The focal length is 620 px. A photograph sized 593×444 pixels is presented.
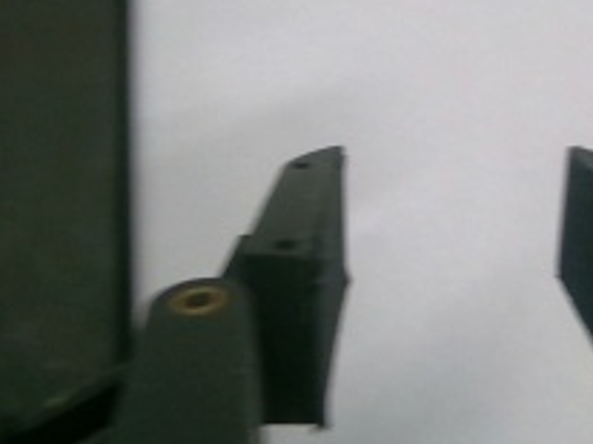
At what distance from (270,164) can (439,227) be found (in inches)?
1.87

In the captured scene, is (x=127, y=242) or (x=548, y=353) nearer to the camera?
(x=127, y=242)

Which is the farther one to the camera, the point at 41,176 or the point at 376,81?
the point at 376,81

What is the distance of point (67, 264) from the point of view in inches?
5.05

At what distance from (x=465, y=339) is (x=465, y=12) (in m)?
0.102

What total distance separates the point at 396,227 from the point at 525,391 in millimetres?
54

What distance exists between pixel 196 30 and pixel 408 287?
0.276 ft

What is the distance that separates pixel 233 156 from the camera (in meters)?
0.153

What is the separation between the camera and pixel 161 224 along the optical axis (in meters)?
0.144

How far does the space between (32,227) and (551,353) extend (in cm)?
12.8

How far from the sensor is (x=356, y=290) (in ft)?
0.497

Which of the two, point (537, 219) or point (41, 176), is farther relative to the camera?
point (537, 219)

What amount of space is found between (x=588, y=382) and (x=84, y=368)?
125mm

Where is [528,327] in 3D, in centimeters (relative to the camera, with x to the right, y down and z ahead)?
(6.3, 2.9, 16.2)

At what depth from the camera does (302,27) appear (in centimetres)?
16.9

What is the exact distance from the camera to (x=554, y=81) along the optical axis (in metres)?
0.191

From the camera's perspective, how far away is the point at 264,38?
16.5 cm

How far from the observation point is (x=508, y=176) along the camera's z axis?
0.572 feet

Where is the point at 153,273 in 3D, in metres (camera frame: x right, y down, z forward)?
(-0.030, 0.011, 0.140)

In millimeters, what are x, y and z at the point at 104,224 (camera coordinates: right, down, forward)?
(-38, 0, 132)

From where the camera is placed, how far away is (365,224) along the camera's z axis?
15.7 centimetres
